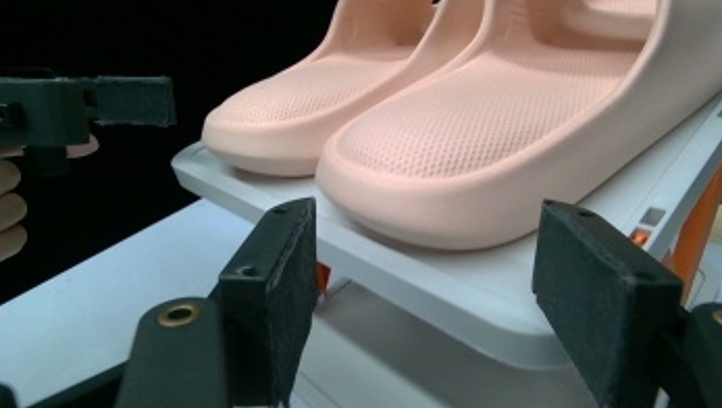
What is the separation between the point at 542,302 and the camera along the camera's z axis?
0.103 metres

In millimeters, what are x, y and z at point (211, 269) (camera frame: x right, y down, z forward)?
(-151, 66, 465)

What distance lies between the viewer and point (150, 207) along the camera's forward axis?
1094 mm

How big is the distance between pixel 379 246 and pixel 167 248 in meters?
0.433

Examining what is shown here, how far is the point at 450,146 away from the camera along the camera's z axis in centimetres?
13.8

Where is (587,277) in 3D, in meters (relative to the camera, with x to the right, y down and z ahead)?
(0.038, 0.012, 0.073)

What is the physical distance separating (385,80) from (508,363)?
14.2cm

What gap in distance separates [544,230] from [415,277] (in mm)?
50

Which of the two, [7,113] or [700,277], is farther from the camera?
[700,277]

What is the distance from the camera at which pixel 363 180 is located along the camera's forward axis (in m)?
0.138

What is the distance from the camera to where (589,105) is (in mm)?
148

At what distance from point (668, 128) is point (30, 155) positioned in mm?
312

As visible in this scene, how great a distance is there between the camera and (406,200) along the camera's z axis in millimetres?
130

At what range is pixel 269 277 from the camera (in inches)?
2.73

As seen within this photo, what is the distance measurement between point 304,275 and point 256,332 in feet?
0.070

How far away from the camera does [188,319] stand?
2.57 inches

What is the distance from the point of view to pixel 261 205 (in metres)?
0.188

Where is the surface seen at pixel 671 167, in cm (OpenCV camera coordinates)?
(10.8, -1.3, 15.1)

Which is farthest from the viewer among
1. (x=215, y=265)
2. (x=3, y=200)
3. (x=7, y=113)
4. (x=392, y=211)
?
(x=215, y=265)

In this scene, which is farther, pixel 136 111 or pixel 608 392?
pixel 136 111

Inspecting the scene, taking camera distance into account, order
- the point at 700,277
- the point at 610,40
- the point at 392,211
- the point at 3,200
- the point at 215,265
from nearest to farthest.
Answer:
1. the point at 392,211
2. the point at 610,40
3. the point at 3,200
4. the point at 700,277
5. the point at 215,265

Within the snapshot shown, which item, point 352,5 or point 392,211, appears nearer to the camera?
point 392,211

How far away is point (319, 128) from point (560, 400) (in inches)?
8.31
